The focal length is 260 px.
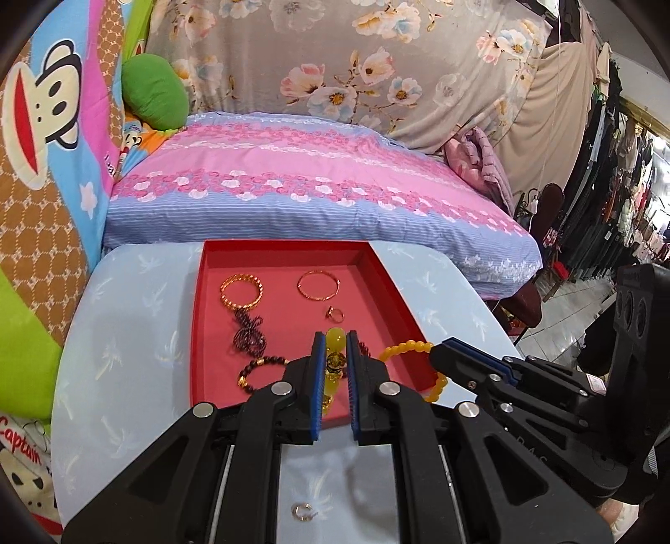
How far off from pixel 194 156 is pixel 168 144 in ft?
0.53

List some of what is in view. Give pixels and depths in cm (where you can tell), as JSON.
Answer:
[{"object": "pink-and-blue pillow", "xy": [302, 196], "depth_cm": 48.5}, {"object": "amber bead bracelet", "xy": [413, 364]}]

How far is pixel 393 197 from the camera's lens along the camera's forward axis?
0.60 metres

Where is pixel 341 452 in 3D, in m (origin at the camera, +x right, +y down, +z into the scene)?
(0.006, 0.172, 0.201)

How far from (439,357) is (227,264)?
0.968 feet

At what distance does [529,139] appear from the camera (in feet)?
3.12

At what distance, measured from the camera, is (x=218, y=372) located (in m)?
0.23

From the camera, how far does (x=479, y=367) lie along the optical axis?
125mm

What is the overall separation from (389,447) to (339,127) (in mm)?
1141

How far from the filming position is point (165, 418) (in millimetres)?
177

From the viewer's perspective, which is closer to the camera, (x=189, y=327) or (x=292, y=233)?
(x=189, y=327)

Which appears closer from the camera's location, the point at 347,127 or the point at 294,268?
the point at 294,268

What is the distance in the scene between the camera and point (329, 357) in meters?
0.12

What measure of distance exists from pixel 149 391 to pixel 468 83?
1493 millimetres

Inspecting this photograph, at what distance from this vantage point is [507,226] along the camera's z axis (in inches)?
30.07

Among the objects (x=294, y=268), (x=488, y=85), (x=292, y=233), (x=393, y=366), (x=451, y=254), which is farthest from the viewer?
(x=488, y=85)

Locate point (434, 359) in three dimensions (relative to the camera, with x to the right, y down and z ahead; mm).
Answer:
(63, 56, 149)

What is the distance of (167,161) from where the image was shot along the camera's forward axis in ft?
1.57
